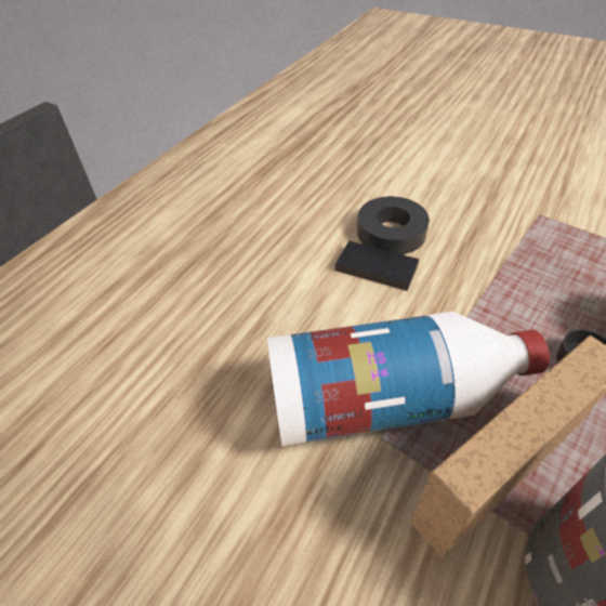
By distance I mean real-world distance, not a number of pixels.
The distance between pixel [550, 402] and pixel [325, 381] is 12.1 cm.
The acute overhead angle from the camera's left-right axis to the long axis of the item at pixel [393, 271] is 24°.
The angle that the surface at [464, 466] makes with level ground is 0°.
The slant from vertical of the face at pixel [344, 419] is 16°.
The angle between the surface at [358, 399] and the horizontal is 53°.
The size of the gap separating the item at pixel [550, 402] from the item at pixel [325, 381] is 0.9 cm.
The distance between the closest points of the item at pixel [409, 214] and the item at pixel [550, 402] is 17.5 cm.
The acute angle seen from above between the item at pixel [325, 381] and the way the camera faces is 83°.
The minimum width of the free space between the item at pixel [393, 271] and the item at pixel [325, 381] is 7.0 cm.
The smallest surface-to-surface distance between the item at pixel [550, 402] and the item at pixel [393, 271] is 13.6 cm.
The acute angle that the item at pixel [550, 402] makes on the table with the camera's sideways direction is 37°.
